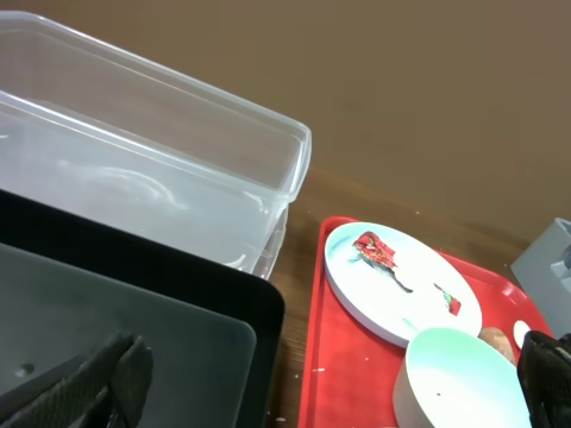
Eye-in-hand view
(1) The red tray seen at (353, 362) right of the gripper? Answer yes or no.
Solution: Yes.
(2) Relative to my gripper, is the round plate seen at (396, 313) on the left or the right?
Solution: Right.
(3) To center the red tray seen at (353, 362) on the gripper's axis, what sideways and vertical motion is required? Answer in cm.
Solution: Right: 1.6 cm, down: 17.6 cm.
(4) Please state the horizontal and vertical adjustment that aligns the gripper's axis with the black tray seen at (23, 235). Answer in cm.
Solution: Left: 22.4 cm, down: 6.2 cm.
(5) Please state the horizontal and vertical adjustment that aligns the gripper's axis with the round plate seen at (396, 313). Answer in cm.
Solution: Right: 6.0 cm, down: 17.9 cm.
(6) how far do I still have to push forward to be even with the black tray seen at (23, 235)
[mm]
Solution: 169 mm.
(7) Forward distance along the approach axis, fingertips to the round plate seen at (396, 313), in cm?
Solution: 22.6 cm.
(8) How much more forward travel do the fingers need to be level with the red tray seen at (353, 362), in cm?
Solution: 16.1 cm.
